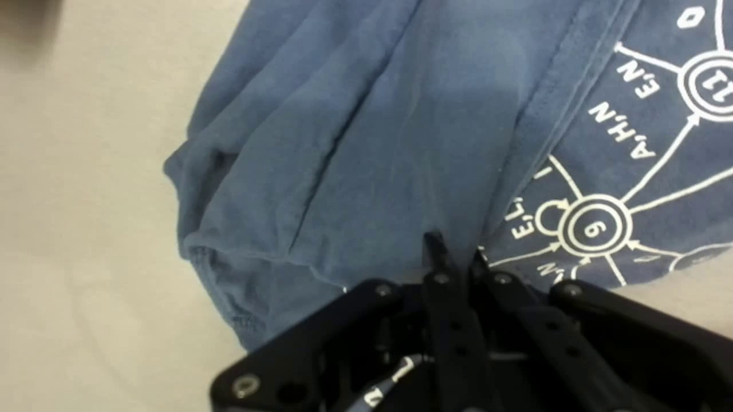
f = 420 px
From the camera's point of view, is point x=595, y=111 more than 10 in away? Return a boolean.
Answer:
False
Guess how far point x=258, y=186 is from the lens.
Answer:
Approximately 21.0 cm
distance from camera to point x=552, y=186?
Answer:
Approximately 18.2 cm
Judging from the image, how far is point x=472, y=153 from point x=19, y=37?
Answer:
Approximately 30.6 cm
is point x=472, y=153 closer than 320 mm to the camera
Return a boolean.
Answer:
True
